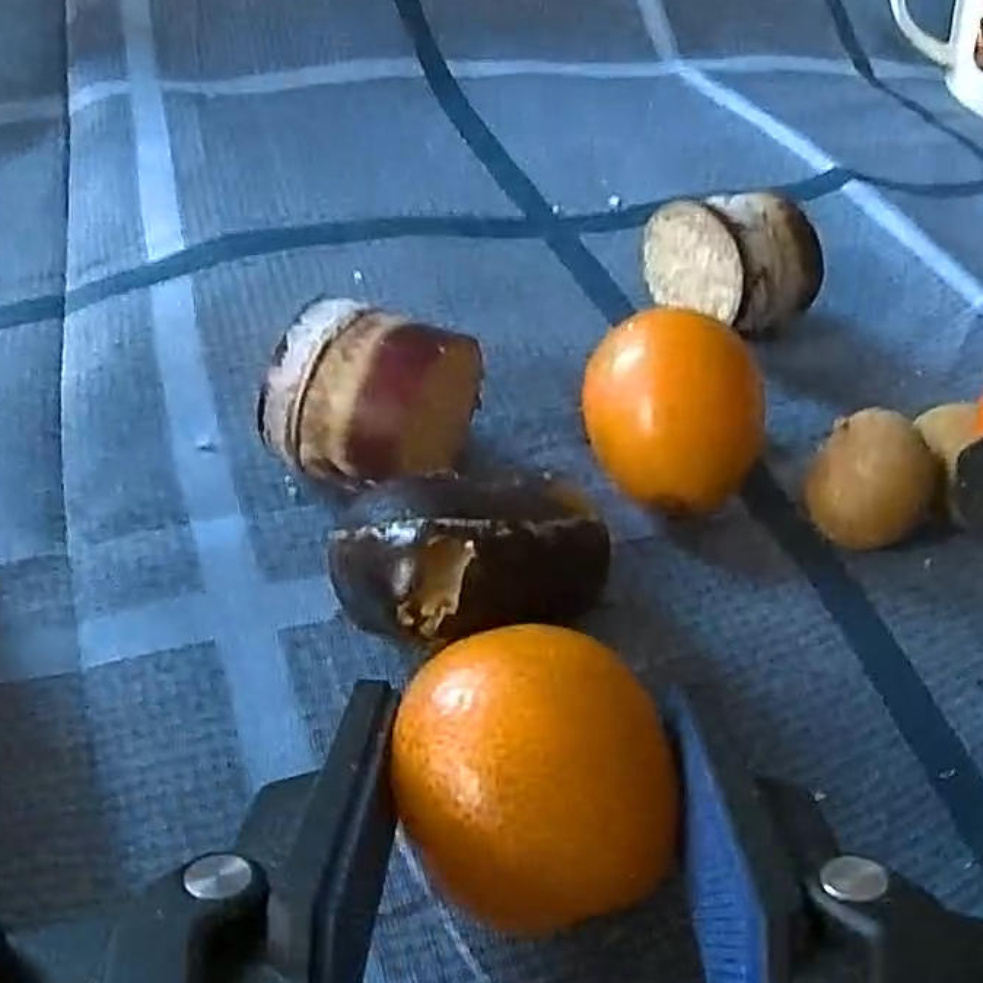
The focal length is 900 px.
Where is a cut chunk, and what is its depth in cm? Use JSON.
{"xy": [369, 403], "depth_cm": 15.0}
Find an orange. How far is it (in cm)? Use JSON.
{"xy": [531, 775], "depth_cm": 9.6}
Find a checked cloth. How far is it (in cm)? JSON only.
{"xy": [283, 83], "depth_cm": 28.0}
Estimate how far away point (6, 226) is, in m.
0.22
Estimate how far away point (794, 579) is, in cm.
16.4
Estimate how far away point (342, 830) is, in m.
0.09
